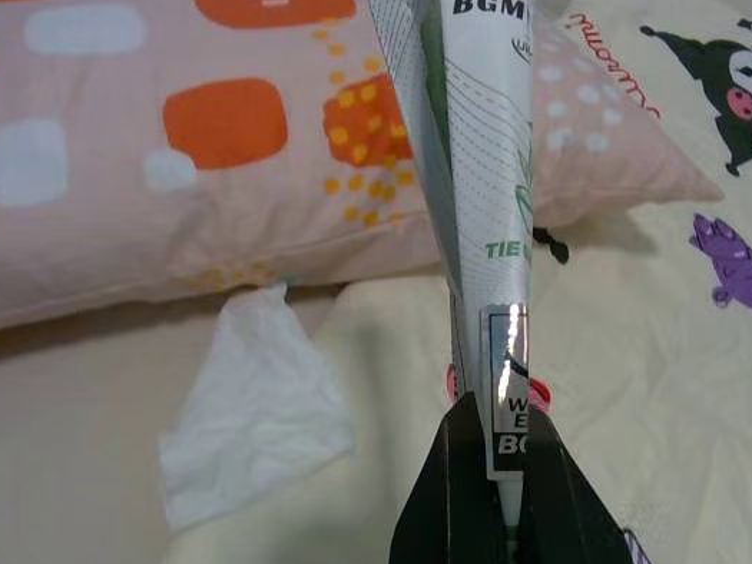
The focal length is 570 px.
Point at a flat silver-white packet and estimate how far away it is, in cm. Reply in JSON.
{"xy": [477, 156], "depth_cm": 7.5}
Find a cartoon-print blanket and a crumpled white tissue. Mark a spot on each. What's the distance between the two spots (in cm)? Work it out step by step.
Cartoon-print blanket: pixel (728, 284), depth: about 49.3 cm
Crumpled white tissue: pixel (255, 411), depth: about 29.3 cm
Offset in the image plane: about 35.3 cm
Depth offset = 49.3 - 29.3 = 20.0 cm
Total distance = sqrt(offset in the image plane^2 + depth offset^2) = sqrt(35.3^2 + 20.0^2) = 40.6 cm
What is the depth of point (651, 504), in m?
0.361
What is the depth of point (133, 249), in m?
0.291
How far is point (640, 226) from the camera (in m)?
0.481
